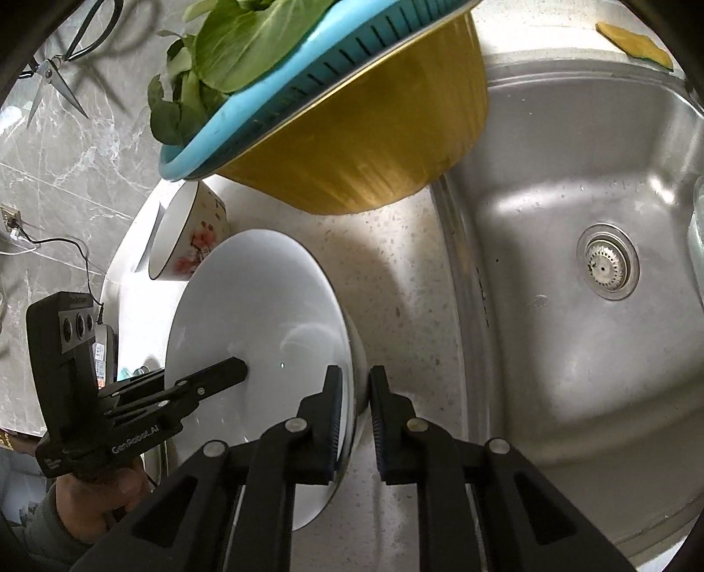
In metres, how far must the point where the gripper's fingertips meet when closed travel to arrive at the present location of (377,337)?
0.027

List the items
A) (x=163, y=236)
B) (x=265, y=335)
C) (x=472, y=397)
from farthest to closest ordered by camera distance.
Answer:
(x=163, y=236), (x=265, y=335), (x=472, y=397)

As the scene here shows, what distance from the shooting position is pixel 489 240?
0.327 metres

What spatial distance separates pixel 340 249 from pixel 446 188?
8.4cm

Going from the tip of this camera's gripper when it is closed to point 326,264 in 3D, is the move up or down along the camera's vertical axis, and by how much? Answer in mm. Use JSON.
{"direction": "up", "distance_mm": 63}

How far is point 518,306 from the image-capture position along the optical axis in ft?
0.978

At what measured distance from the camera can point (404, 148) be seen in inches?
4.30

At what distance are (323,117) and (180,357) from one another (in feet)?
0.567

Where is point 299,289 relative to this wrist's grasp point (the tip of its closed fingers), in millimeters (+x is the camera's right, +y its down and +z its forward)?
(-31, -45, 16)

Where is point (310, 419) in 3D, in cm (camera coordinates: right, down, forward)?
(-1.4, 3.8, 8.4)

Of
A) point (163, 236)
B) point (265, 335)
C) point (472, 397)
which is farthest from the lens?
point (163, 236)

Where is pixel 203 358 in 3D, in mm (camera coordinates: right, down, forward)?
(-108, 38, 169)

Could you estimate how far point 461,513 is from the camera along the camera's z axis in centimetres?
4.4

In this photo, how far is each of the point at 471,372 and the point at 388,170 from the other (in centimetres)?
11.0

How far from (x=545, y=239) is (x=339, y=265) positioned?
0.301 m

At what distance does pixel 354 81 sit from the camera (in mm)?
63

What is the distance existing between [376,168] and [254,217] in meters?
0.160

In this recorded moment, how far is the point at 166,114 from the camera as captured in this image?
0.295 ft

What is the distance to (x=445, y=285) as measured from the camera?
13.1 centimetres

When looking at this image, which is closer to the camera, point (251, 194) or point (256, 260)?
point (256, 260)

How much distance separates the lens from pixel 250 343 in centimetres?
17.5

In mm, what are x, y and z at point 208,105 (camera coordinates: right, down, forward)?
(-77, -106, 98)

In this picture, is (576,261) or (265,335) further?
(576,261)

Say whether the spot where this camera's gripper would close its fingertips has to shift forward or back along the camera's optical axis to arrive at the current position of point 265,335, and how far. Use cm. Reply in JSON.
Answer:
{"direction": "forward", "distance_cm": 4.1}

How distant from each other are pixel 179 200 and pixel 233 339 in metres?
0.199

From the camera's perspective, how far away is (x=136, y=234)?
0.471 m

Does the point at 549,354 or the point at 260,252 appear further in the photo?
the point at 549,354
